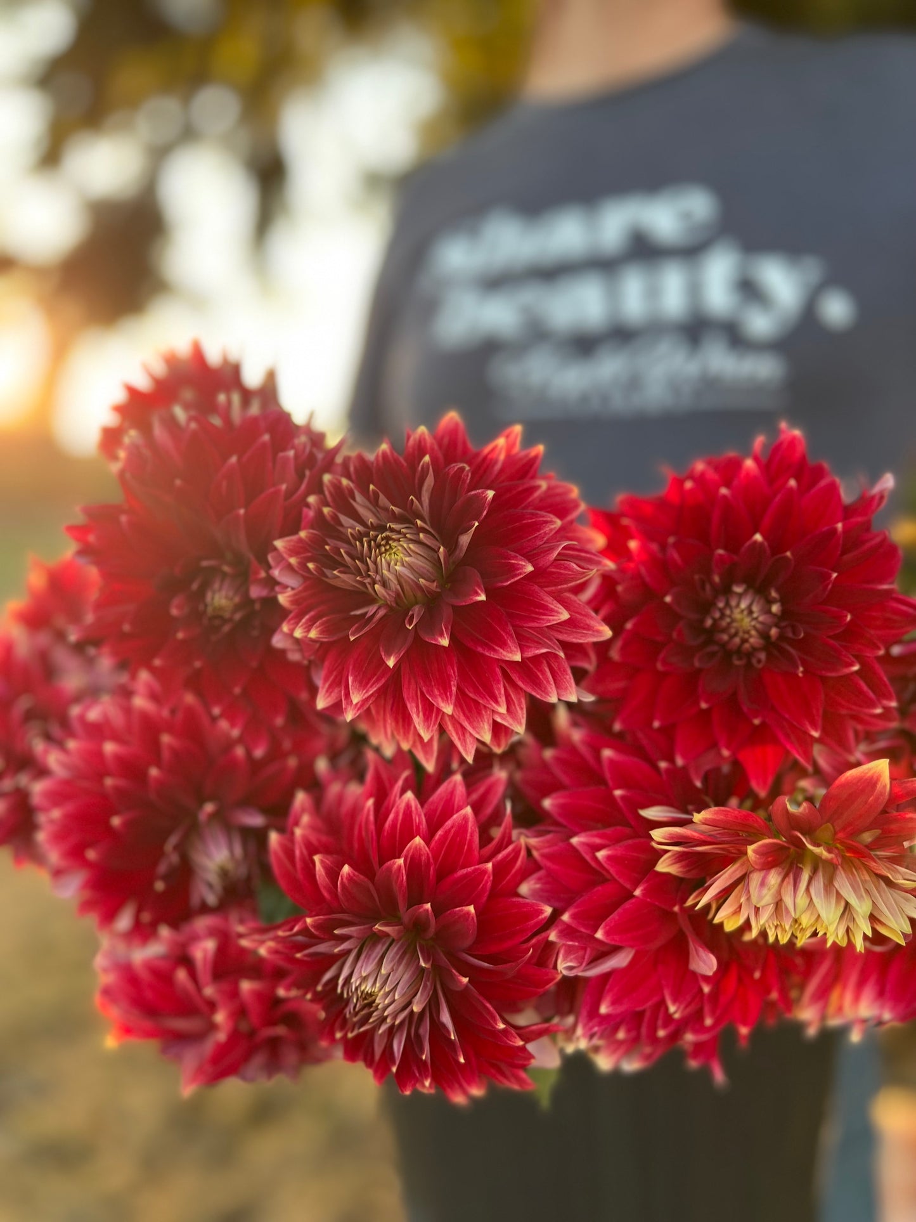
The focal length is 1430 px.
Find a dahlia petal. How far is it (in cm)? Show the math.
Pixel: (638, 925)
Edges: (599, 928), (677, 923)
Size in the image = sqrt((677 - 599)^2 + (928 - 923)^2) = 78 px
Physical size: about 3.1 cm
Depth = focal length * physical size / size in the image = 1430 * 3.1 / 78 = 56.8 cm
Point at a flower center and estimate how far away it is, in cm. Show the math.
Pixel: (381, 983)
Edges: (350, 1034), (408, 937)
Size in the image = sqrt((408 - 350)^2 + (1034 - 937)^2) = 113 px
Physical size: about 4.4 cm
Depth = focal length * physical size / size in the image = 1430 * 4.4 / 113 = 55.7 cm
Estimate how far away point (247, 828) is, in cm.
67.6
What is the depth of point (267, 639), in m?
0.601
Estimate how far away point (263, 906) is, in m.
0.692
